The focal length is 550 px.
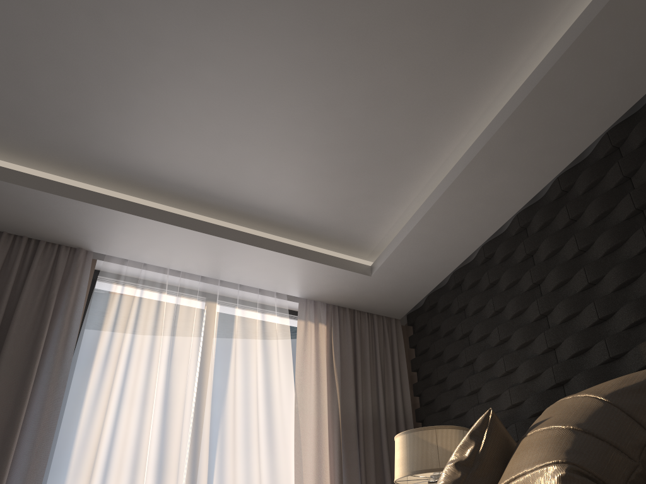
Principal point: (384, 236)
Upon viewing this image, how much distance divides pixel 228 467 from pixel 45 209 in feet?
6.21

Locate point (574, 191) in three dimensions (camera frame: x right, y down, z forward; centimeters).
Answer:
(107, -25, 312)

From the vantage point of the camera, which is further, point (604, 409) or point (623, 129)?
point (623, 129)

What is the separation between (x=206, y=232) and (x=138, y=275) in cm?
63

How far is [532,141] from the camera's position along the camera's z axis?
2.96 metres

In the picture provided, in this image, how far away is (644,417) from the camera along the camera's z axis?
143 cm

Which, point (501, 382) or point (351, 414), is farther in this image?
point (351, 414)

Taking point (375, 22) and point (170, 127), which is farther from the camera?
point (170, 127)

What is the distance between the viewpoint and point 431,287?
14.2 feet

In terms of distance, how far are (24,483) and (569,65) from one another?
11.0 feet

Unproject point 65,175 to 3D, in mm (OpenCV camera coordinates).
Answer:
(-1862, -357, 3242)

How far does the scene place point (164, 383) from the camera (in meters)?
3.55

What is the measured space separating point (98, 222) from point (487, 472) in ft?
9.00

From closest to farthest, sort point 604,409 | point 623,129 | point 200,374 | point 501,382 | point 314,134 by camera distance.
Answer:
1. point 604,409
2. point 623,129
3. point 314,134
4. point 501,382
5. point 200,374

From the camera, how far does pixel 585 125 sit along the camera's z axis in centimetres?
288

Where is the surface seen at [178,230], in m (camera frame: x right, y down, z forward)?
(-1.29, -0.03, 3.47)

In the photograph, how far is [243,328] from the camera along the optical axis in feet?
13.2

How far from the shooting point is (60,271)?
342 centimetres

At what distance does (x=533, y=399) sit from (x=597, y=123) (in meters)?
1.53

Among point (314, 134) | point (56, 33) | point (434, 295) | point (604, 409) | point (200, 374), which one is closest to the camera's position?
point (604, 409)

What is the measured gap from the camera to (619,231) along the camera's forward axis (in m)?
2.73

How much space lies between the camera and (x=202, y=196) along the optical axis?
137 inches

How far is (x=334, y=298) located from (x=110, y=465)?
1891 millimetres
